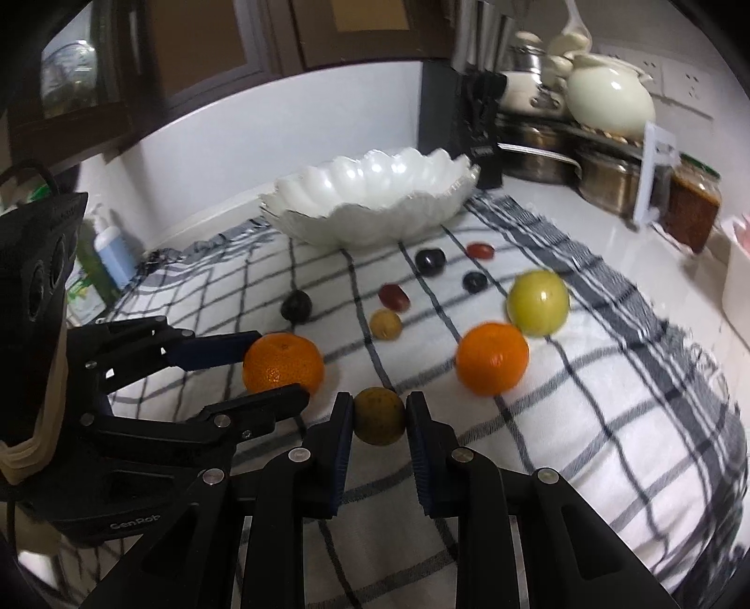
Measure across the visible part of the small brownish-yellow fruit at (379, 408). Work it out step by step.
Physical size ~ 2.6 cm
Endpoints: (379, 386), (380, 446)
Apparent size = sqrt((380 - 379)**2 + (446 - 386)**2) = 60 px
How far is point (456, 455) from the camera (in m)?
0.077
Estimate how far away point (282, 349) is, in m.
0.146
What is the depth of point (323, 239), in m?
0.289
